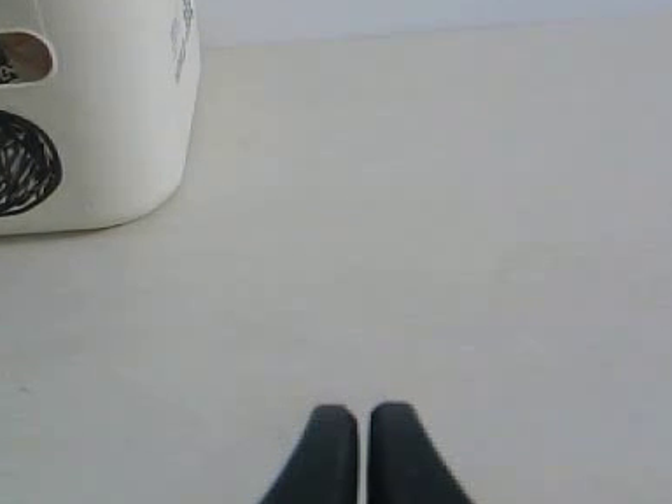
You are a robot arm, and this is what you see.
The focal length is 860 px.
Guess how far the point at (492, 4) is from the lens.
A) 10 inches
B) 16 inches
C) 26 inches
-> C)
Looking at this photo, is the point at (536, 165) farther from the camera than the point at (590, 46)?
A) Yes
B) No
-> B)
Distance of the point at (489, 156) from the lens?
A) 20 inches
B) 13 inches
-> A)
